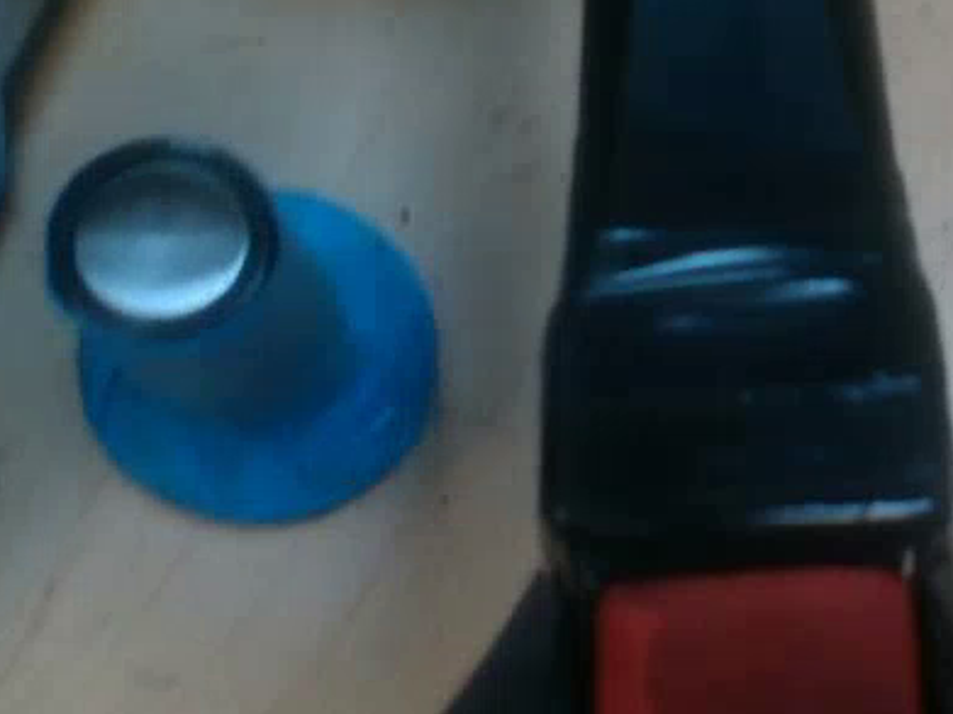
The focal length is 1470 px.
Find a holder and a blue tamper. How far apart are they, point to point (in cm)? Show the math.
Holder: at (269, 371), depth ≈ 18.5 cm
Blue tamper: at (230, 339), depth ≈ 16.7 cm
Difference across the image ≈ 0.4 cm
Depth difference = 18.5 - 16.7 = 1.8 cm
Distance = √(difference across the image² + depth difference²) = √(0.4² + 1.8²) = 1.8 cm
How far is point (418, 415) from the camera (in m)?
0.221
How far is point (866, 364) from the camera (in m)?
0.096
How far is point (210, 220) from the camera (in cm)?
16.4
